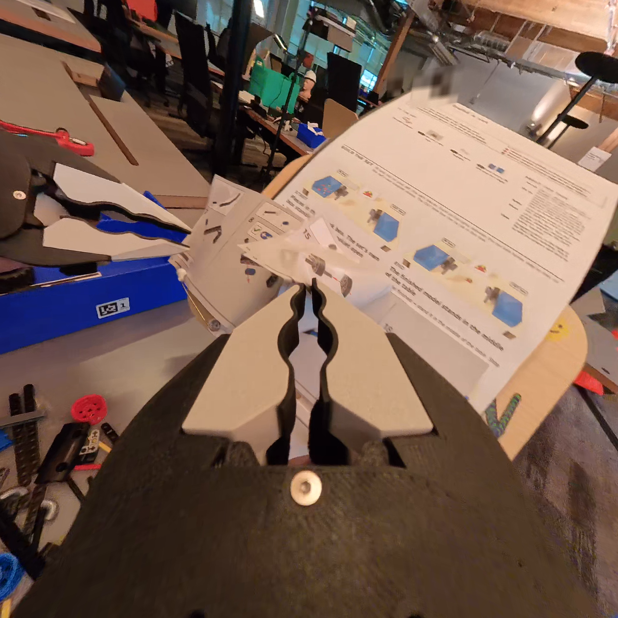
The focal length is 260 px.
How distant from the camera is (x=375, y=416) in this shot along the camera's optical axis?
0.067 m

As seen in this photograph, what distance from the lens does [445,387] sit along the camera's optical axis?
0.075m

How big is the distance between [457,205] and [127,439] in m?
0.314

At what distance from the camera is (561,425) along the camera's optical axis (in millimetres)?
1851

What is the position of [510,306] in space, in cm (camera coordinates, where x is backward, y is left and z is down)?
(-22.9, -17.8, -0.2)

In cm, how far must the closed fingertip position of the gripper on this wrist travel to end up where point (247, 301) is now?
10.8

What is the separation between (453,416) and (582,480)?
2.394 meters

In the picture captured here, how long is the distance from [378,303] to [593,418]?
299.8 cm

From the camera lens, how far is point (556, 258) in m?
0.243

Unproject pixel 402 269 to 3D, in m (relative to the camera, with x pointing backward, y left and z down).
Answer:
(-0.249, -0.090, -0.038)

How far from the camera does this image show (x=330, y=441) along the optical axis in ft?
1.000

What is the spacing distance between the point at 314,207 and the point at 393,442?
256 millimetres

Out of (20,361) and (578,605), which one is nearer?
(578,605)

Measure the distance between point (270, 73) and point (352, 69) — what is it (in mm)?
1469

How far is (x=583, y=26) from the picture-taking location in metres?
3.958

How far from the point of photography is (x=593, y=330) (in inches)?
53.86

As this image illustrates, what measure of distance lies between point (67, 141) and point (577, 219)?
973 mm

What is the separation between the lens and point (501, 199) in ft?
0.892

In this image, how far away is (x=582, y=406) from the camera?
7.010 feet

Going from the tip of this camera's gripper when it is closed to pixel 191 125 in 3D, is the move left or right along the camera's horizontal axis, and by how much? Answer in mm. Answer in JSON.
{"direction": "left", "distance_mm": 1038}

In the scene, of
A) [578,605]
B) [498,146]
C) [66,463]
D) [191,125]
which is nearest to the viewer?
[578,605]

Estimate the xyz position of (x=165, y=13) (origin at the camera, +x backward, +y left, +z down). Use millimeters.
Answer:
(-4428, 2443, -5049)

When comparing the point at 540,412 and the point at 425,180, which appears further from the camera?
the point at 425,180

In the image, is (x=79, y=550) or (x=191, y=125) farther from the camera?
(x=191, y=125)

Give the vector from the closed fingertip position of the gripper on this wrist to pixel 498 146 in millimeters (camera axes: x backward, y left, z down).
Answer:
(-162, -229, -183)

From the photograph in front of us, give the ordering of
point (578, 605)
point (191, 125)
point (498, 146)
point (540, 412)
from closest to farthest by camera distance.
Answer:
point (578, 605) < point (540, 412) < point (498, 146) < point (191, 125)

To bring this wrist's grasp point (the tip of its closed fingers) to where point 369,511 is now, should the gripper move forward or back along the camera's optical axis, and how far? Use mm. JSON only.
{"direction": "back", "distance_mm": 106}
